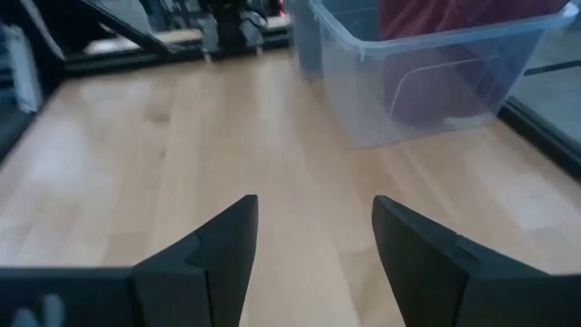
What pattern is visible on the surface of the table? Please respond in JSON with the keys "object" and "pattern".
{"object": "table", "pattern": "wood grain"}
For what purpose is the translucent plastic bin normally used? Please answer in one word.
Storage
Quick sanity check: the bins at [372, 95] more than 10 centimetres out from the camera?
Yes.
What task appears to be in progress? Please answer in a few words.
Handling dark red fabric
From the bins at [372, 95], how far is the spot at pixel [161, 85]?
It's about 40.9 centimetres.
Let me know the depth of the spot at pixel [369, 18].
The spot at pixel [369, 18] sits about 44.7 centimetres away.
